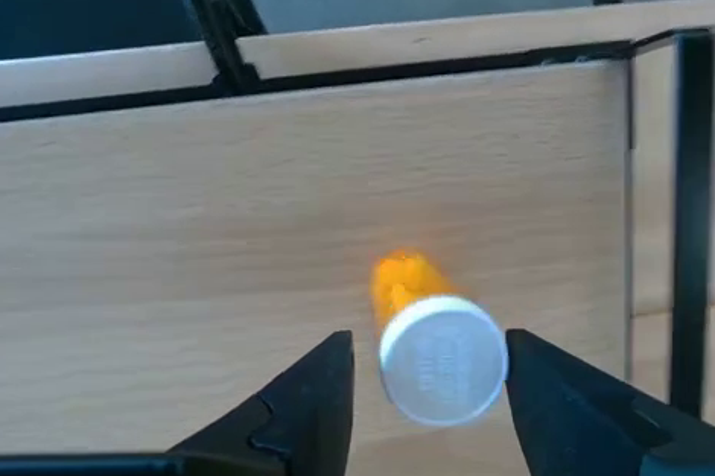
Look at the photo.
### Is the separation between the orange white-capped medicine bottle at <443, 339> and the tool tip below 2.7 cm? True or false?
True

